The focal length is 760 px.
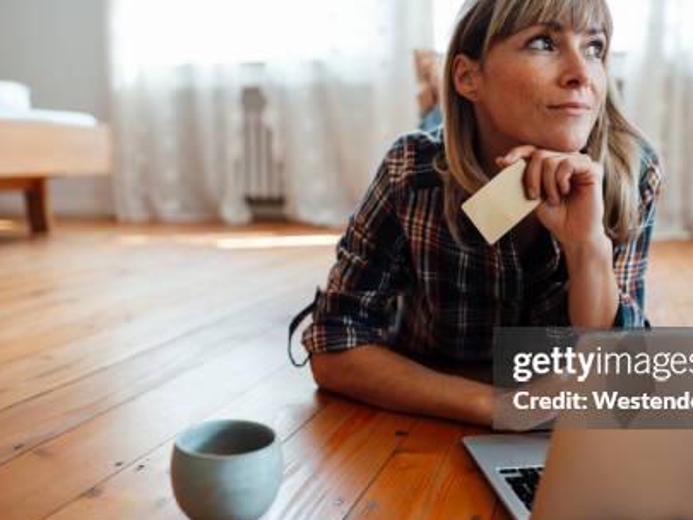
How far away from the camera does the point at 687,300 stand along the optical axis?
1712 millimetres

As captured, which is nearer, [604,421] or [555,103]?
[604,421]

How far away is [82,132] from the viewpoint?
300 centimetres

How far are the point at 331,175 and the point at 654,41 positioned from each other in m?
1.43

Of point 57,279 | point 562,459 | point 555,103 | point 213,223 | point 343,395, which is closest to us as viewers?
point 562,459

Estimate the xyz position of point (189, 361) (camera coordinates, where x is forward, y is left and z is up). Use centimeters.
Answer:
(127, 26, -17)

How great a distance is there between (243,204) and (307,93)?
0.60 metres

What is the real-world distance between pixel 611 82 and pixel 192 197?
2888mm

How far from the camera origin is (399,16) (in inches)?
125

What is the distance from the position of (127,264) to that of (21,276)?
30 centimetres

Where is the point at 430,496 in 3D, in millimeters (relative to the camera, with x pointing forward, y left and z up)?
(743, -83, -233)

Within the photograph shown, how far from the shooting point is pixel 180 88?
11.6 ft

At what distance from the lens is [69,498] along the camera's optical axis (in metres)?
0.77

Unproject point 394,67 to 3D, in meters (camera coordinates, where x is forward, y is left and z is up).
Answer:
(3.18, -0.20, 0.80)

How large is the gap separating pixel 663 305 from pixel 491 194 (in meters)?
1.07

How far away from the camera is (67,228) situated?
3342 millimetres

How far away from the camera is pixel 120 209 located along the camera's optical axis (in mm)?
3652

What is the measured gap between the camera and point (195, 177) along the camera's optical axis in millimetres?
3644

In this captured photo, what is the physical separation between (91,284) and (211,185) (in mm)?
1623

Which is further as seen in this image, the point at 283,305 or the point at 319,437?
the point at 283,305

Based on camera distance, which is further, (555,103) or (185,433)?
(555,103)

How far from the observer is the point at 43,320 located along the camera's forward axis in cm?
159

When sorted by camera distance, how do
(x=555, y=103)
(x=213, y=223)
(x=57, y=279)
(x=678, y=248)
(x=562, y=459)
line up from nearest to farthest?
1. (x=562, y=459)
2. (x=555, y=103)
3. (x=57, y=279)
4. (x=678, y=248)
5. (x=213, y=223)
